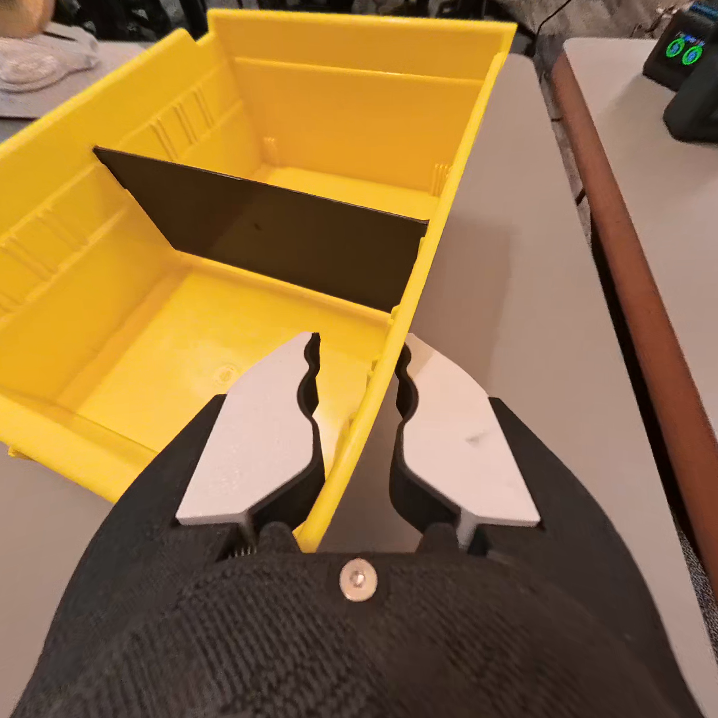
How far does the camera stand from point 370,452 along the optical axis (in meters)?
0.19

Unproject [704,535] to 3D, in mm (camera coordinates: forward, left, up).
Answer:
(175, -187, -96)

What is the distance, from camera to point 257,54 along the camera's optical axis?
22.7 centimetres

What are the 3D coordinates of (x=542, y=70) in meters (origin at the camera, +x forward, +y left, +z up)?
(1.703, -0.982, 1.543)

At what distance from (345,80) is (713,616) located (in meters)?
0.38

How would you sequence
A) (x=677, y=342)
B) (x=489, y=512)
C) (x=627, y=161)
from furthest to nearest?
1. (x=627, y=161)
2. (x=677, y=342)
3. (x=489, y=512)

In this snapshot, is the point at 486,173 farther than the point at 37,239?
Yes

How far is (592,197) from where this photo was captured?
293 mm

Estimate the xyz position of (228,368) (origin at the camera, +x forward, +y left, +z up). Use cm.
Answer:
(20.7, 8.5, -0.6)

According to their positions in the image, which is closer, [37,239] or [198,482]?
[198,482]

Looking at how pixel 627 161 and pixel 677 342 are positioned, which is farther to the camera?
pixel 627 161

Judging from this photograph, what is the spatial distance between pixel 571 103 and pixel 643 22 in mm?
2846

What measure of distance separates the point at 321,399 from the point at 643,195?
308 millimetres

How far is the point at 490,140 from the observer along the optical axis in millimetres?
321

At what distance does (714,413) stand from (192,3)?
238.6 centimetres

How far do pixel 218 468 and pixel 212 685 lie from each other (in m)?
0.04

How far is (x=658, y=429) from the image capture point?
21.7 centimetres

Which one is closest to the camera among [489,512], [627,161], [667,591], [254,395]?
[489,512]

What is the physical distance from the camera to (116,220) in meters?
0.20

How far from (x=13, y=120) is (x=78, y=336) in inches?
13.65

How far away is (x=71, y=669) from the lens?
0.04m

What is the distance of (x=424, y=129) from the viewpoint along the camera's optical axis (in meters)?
0.23

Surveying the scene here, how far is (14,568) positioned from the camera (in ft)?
0.55
